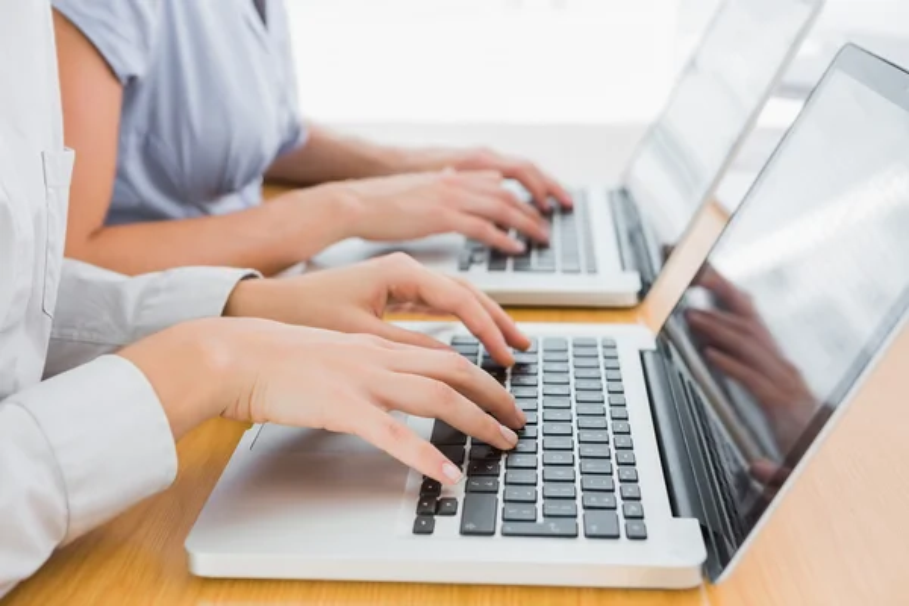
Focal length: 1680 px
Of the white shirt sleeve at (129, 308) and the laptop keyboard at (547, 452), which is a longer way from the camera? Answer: the white shirt sleeve
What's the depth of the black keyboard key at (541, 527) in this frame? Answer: roughly 816 millimeters
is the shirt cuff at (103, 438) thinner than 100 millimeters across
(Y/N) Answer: Y
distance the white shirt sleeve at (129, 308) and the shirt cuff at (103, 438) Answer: roughly 203 millimeters
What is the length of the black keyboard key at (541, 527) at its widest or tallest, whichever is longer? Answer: roughly 36 millimeters
